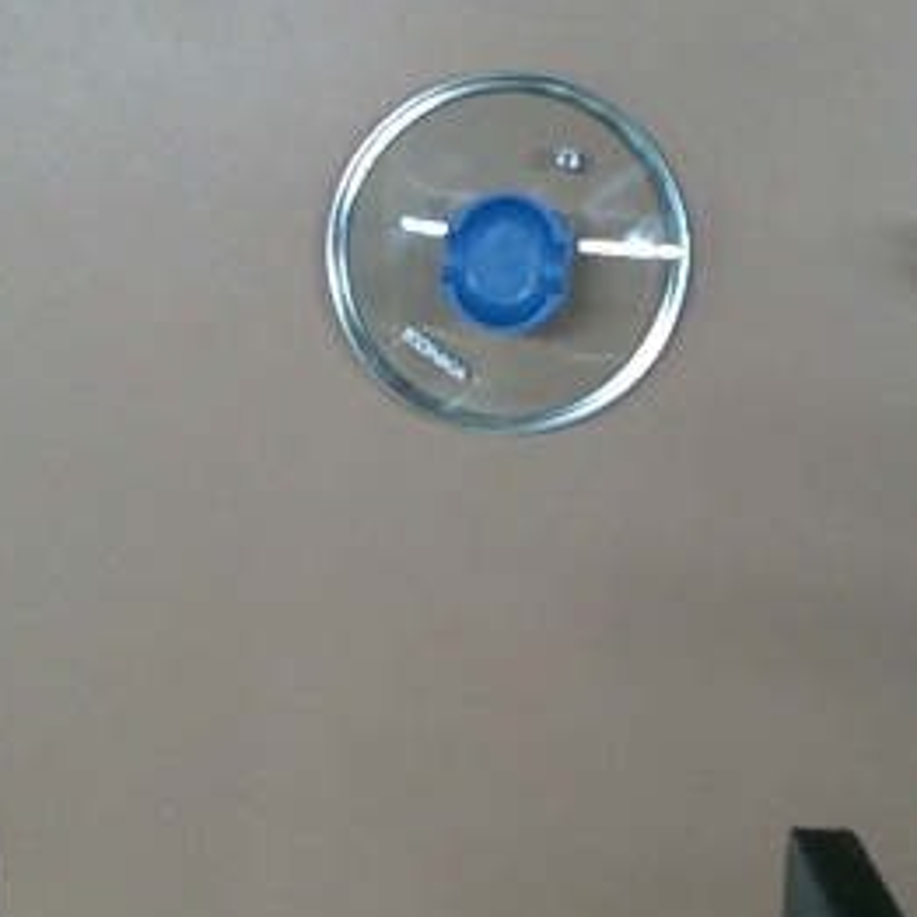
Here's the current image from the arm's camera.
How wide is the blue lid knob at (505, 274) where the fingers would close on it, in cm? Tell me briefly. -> Width-wise, the blue lid knob at (505, 274) comes in at 5.4 cm.
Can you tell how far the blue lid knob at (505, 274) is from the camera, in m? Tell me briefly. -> The blue lid knob at (505, 274) appears at a camera distance of 0.601 m.
